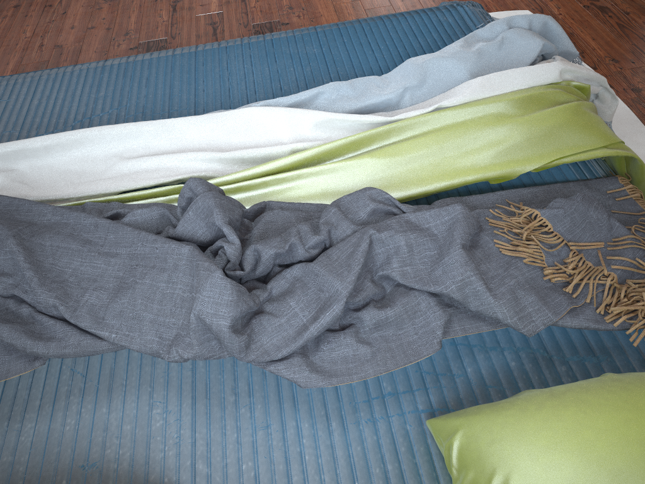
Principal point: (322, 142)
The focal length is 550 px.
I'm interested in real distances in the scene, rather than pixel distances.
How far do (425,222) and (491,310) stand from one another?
0.21m

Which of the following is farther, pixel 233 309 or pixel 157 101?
pixel 157 101

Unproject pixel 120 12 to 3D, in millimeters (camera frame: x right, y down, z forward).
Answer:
(-1027, -657, 2795)

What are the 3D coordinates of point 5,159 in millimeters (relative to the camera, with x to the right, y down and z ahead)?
(-828, 44, 1438)

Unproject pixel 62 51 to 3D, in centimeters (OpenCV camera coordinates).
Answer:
(-122, -42, 256)

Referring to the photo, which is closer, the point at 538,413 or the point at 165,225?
the point at 538,413

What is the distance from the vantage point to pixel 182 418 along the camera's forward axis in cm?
99

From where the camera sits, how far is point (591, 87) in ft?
5.15

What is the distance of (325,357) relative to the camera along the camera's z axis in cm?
97

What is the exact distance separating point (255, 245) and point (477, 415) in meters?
0.47

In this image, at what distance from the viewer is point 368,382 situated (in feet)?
3.32

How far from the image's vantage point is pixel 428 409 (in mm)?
966

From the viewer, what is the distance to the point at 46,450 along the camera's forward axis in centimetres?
97

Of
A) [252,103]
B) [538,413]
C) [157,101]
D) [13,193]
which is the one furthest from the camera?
[157,101]

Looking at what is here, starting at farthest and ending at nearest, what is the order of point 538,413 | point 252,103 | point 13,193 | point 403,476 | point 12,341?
point 252,103, point 13,193, point 12,341, point 403,476, point 538,413

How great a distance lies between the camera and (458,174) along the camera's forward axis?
127cm

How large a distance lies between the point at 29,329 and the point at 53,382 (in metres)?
0.14

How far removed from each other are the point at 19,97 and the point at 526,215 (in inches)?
62.0

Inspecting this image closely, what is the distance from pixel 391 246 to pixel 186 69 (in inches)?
41.5

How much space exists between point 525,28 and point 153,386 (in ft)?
4.55

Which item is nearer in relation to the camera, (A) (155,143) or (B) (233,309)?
(B) (233,309)

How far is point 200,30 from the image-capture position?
2.60 m

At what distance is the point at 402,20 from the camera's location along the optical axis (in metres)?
1.94
